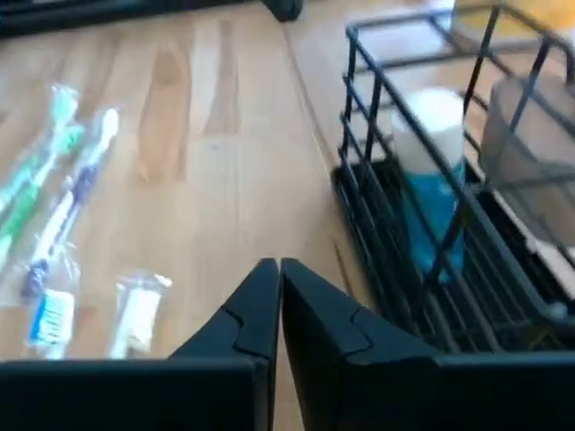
### Determine whether the plastic-wrapped toothbrush at (62, 217) is positioned to the right of the gripper in the frame.
no

### How far ahead, along the approach direction, is the plastic-wrapped toothbrush at (62, 217) from the gripper fingers?
142 millimetres

